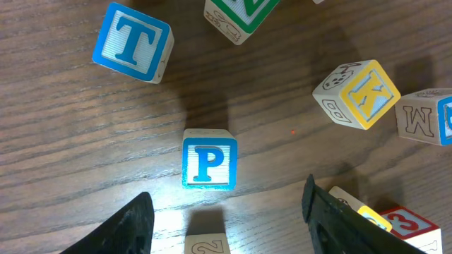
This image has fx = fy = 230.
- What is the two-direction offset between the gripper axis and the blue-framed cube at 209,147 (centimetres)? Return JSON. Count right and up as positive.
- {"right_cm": -0.8, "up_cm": 1.0}
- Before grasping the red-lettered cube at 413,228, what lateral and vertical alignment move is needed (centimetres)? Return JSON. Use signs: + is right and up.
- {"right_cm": 13.1, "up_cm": -5.8}
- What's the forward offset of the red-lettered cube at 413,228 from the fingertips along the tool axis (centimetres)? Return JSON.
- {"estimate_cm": 4.2}
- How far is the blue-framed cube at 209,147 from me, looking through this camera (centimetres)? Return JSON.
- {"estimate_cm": 12.2}
